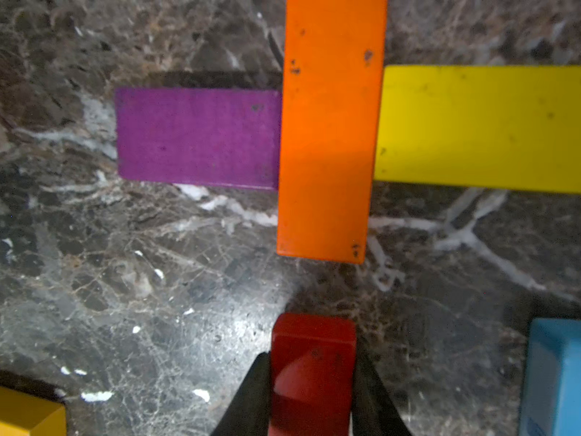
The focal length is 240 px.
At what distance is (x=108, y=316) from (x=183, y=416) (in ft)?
0.18

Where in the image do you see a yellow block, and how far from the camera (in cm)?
(499, 128), 6.2 cm

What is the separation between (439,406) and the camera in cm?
8.8

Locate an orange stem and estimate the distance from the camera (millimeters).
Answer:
[329,131], 73 millimeters

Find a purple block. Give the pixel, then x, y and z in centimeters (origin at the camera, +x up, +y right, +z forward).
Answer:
[196,137], at (2.5, -3.0, 8.4)

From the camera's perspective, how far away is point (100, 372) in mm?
125

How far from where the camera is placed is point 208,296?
0.11m

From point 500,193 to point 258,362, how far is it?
0.320 ft

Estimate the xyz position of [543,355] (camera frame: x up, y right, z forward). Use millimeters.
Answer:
(-41, 82, 71)

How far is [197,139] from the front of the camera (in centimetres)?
8.4

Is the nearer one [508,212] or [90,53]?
[508,212]

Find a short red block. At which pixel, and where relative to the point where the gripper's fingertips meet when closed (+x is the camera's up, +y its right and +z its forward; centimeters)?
(312, 340), offset (1.4, 0.0, -1.1)

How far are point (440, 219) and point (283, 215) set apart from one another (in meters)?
0.05

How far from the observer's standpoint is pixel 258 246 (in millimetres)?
98

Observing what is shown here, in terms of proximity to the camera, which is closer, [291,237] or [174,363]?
[291,237]

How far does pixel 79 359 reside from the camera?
0.13m

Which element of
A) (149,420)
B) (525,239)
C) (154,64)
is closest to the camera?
(525,239)

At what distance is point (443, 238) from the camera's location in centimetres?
8.2

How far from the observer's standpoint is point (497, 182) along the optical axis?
0.210 feet

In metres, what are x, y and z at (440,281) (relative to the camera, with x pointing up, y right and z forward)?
(-0.021, 0.054, 0.084)
